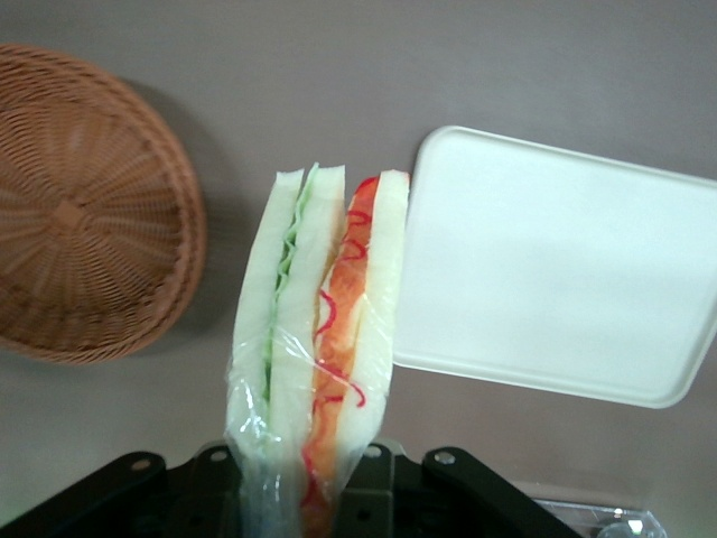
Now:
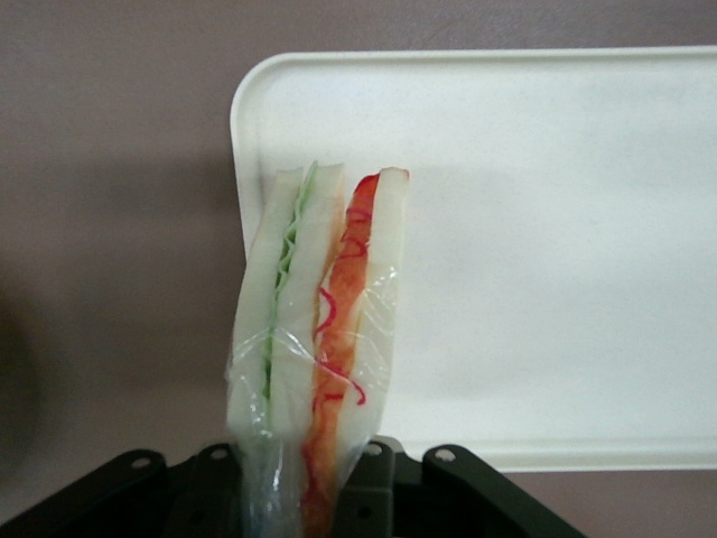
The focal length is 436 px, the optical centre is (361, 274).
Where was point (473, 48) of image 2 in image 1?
[545, 142]
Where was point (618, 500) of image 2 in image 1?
[569, 422]
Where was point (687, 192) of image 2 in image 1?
[633, 236]
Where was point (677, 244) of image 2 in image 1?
[625, 263]
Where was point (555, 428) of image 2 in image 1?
[542, 364]
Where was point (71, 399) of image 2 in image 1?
hidden
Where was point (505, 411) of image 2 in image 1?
[517, 347]
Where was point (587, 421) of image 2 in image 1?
[561, 363]
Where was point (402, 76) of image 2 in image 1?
[508, 147]
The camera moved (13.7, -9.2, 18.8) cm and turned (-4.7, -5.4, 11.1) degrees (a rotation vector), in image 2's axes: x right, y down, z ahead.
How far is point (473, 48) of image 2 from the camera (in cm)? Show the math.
Same point in image 1: (545, 142)
Lens distortion: small
Without the rotation = (545, 142) rotated by (4.7, 5.4, -11.1) degrees = (567, 55)
Parallax in x = 567 - 473 = 94 px
Pixels from centre = 567 - 361 = 206 px
Depth = (focal length * move right - pixels from centre * move ahead) / parallax = (436 * 13.7 - 206 * 18.8) / 94 = (5973.2 - 3872.8) / 94 = 2100.4 / 94 = 22.3 cm
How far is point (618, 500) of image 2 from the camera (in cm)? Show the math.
Same point in image 1: (569, 422)
Lens distortion: small
Without the rotation = (569, 422) rotated by (4.7, 5.4, -11.1) degrees = (639, 342)
Parallax in y = 342 - 500 = -158 px
Pixels from centre = 342 - 274 = 68 px
Depth = (focal length * move down - pixels from centre * move ahead) / parallax = (436 * (-9.2) - 68 * 18.8) / (-158) = (-4011.2 - 1278.4) / (-158) = -5289.6 / (-158) = 33.5 cm
